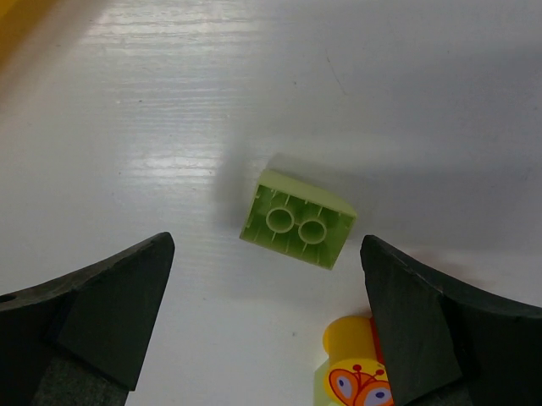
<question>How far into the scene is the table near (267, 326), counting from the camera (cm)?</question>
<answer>20.5 centimetres</answer>
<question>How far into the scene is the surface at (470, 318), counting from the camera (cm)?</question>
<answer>6.5 centimetres</answer>
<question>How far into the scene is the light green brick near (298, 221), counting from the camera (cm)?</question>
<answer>15.5 centimetres</answer>
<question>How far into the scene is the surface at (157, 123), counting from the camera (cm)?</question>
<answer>16.5 centimetres</answer>
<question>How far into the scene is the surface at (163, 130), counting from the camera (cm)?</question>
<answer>16.6 centimetres</answer>
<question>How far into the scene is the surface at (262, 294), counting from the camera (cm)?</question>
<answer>19.6 centimetres</answer>
